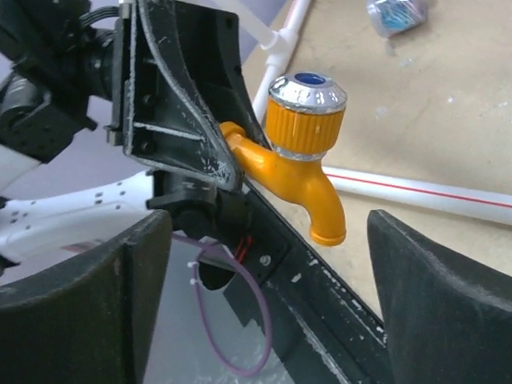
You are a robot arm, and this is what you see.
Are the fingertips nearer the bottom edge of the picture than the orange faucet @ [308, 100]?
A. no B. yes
B

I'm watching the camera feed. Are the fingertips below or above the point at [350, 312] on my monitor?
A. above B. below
A

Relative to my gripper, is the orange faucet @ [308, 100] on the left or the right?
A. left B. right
B

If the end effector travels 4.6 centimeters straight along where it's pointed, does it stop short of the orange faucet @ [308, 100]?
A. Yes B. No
A

